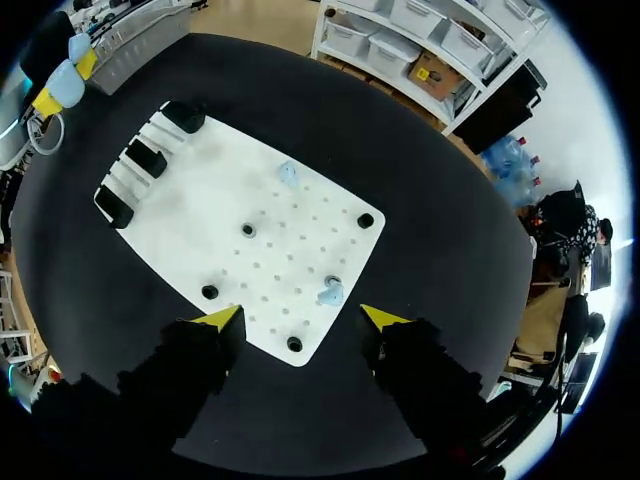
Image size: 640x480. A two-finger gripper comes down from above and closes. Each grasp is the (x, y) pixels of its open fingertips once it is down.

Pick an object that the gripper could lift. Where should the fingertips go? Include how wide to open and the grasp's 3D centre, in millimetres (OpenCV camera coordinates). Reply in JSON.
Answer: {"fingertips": [[316, 314], [332, 268]], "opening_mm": 39, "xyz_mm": [13, 46, 163]}

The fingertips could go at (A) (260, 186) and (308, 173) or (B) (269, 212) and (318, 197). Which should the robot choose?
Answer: A

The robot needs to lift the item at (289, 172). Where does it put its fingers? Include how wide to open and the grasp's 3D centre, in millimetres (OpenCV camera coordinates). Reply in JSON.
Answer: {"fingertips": [[266, 184], [304, 179]], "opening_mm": 33, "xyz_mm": [-19, -44, 178]}

